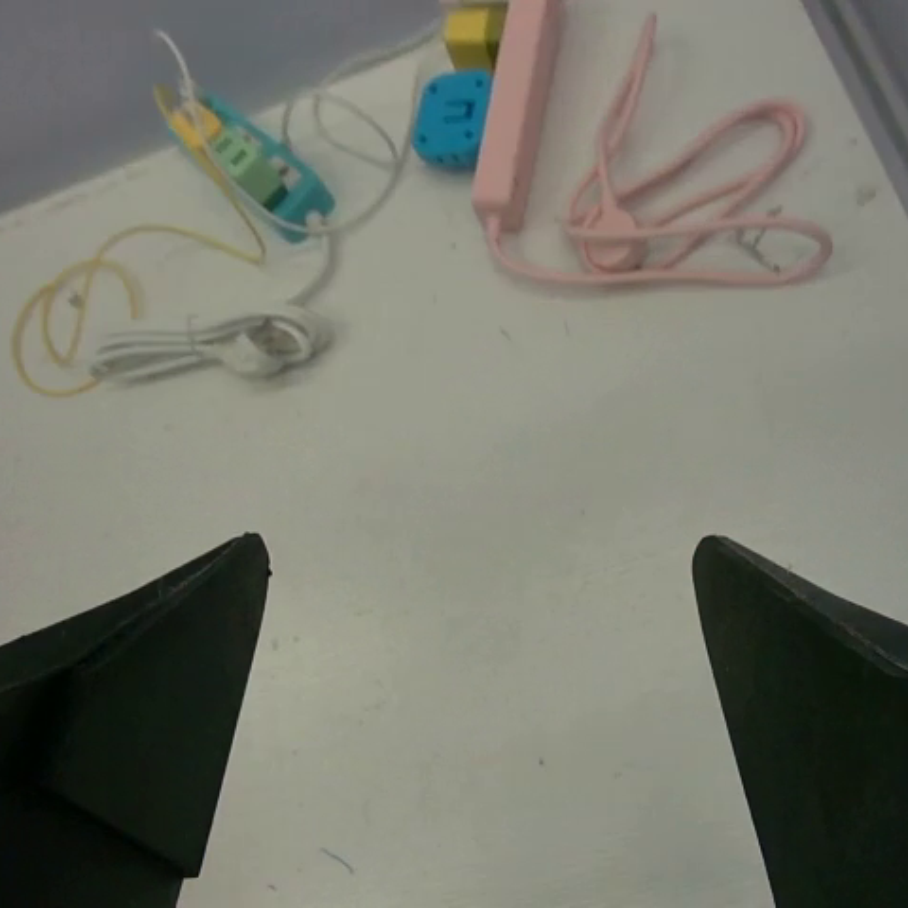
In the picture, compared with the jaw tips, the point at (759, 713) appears lower.
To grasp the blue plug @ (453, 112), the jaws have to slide left.
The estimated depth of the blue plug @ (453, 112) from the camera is 51.2cm.
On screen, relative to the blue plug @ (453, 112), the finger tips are lower.
